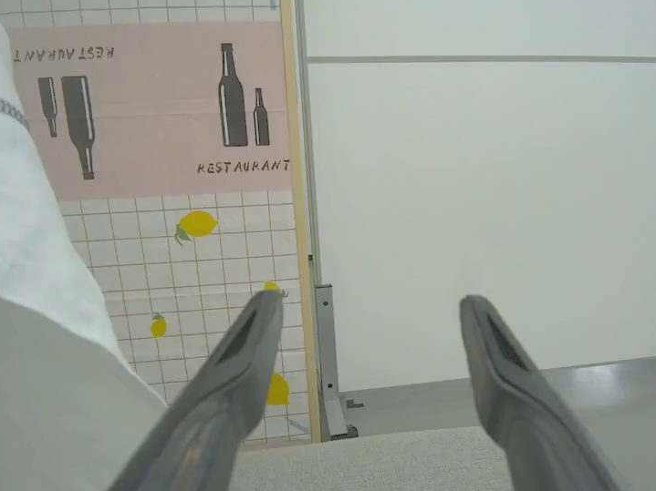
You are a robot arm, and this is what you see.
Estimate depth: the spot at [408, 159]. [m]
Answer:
1.089 metres
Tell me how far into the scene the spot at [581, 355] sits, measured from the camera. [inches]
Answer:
47.5 inches
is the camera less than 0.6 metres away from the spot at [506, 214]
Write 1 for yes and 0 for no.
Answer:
0
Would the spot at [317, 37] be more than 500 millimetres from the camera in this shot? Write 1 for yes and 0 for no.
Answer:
1
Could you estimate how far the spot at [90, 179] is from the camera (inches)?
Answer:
34.4 inches
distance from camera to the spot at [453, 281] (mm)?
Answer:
1144 millimetres
